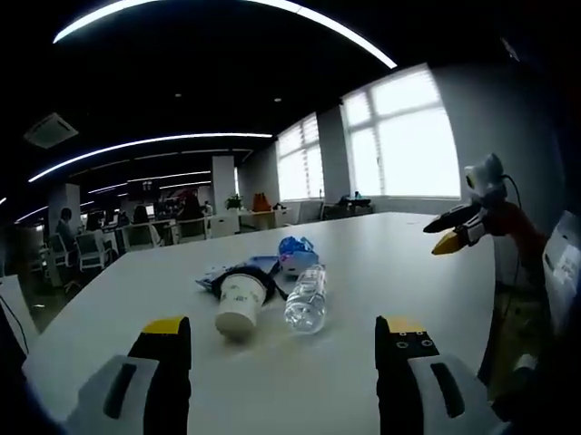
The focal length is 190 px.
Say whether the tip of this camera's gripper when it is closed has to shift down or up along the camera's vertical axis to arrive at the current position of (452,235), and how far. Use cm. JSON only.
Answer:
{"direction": "up", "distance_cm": 4.3}

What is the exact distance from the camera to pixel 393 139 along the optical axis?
2078mm

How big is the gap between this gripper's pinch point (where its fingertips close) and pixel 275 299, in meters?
0.239

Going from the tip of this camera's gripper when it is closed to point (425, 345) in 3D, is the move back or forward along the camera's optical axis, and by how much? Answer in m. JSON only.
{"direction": "back", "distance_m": 0.064}

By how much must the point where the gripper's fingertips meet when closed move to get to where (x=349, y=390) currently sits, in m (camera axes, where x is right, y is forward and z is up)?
(0.064, 0.011, -0.109)

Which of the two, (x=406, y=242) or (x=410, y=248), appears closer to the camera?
(x=410, y=248)

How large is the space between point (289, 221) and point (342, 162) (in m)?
1.506

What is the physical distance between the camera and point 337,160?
3075 millimetres

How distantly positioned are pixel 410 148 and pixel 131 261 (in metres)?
2.803

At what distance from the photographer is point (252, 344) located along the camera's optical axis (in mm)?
225

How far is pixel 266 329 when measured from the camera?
0.259 metres

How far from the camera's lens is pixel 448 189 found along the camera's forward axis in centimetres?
154.7

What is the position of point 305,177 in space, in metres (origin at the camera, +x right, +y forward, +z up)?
(0.381, 4.109, 1.160)

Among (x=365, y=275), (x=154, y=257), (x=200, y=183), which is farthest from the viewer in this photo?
(x=200, y=183)

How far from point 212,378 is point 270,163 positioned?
5.528 metres

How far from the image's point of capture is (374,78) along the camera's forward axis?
1.951 m

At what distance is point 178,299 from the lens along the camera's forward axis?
1.146 ft

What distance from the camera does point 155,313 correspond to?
0.940 ft

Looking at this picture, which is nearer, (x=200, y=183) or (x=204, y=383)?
(x=204, y=383)

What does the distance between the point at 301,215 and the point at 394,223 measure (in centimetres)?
179.8

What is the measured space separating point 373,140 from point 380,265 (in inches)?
101.65

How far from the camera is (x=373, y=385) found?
0.439 feet

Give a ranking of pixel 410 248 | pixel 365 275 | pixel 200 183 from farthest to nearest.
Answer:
pixel 200 183
pixel 410 248
pixel 365 275

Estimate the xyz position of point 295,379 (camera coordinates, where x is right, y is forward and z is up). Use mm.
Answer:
(8, 162, -160)

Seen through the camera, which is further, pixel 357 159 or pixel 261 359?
pixel 357 159

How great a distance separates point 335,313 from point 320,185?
363.9cm

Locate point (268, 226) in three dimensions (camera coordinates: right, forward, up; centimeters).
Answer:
(-38.2, 372.5, 7.9)
